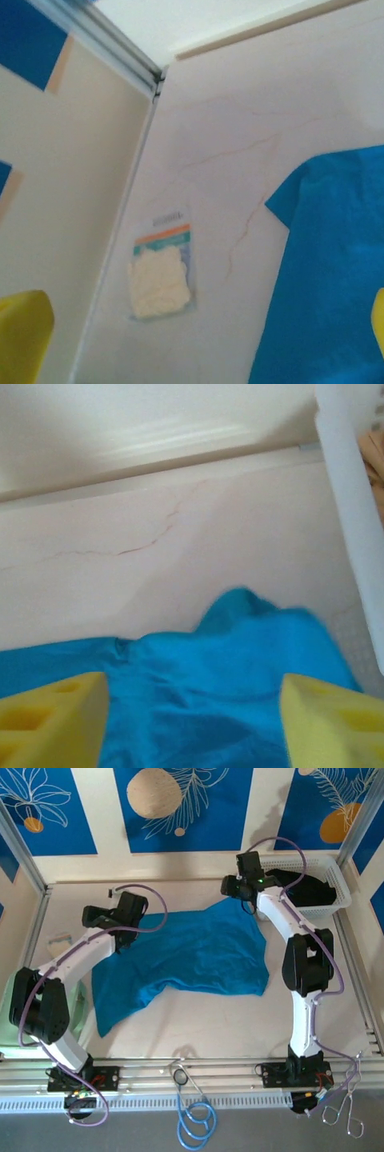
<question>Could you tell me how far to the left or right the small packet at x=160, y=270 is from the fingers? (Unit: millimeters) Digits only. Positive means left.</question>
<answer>+53</answer>
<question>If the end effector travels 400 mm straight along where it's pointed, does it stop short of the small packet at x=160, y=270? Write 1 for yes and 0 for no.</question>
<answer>0</answer>
